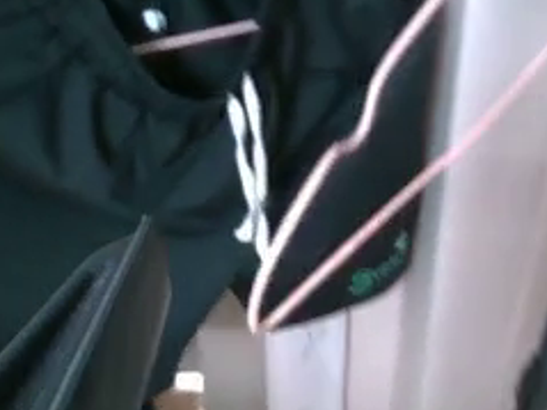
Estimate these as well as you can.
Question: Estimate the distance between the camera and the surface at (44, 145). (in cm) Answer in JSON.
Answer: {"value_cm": 59.0}

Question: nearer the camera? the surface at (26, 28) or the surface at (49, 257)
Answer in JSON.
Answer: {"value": "surface at (26, 28)"}

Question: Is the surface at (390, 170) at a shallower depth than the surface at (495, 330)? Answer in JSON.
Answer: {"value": true}

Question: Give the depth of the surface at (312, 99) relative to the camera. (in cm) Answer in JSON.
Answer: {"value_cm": 65.3}

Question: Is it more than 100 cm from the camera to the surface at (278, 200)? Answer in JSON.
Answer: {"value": false}

